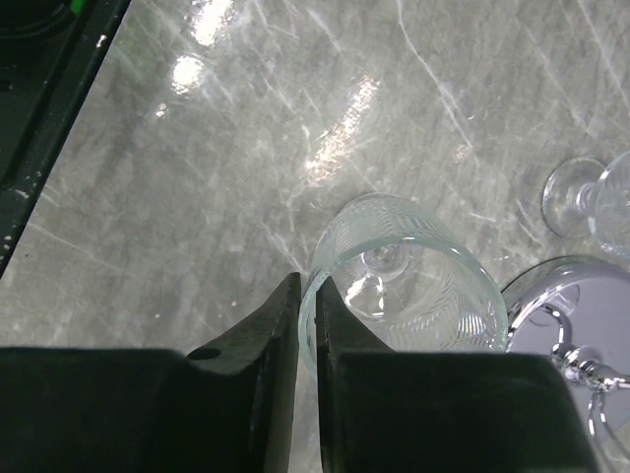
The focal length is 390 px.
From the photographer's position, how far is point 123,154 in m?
0.205

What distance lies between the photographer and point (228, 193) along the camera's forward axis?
219 millimetres

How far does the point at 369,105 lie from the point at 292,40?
5.5cm

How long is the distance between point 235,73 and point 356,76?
67 mm

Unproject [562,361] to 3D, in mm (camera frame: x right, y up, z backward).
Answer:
(163, -86, -259)

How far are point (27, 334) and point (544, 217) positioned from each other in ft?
1.068

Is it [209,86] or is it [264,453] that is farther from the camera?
[209,86]

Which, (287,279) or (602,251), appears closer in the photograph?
(287,279)

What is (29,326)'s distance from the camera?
0.213 meters

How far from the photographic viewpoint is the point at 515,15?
0.753 feet

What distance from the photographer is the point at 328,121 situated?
0.727ft

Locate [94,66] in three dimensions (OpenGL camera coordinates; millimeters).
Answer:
(-116, 85, -194)

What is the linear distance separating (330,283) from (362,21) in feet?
0.527

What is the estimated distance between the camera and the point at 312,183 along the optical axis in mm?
227

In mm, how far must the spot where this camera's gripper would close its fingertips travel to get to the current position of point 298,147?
100

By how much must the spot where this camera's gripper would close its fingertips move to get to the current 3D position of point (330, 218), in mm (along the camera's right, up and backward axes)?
(10, 28, -84)

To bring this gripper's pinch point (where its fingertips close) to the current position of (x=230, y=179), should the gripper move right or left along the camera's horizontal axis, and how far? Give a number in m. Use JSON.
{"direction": "left", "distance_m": 0.046}

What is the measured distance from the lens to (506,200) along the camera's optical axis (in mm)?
252

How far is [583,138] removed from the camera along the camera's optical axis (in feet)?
0.834

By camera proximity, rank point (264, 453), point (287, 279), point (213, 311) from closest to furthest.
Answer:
1. point (264, 453)
2. point (287, 279)
3. point (213, 311)

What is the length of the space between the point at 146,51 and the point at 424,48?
0.153 metres

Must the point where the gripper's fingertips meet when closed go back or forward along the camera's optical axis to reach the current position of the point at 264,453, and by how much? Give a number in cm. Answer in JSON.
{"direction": "back", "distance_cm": 8.1}

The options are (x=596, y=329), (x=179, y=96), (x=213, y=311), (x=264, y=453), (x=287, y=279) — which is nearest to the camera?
(x=264, y=453)

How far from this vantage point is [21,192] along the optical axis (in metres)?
0.198

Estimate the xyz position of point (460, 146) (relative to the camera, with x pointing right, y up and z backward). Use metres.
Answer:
(0.086, 0.055, -0.239)

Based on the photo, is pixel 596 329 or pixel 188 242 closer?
pixel 188 242

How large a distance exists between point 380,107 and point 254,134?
75 mm
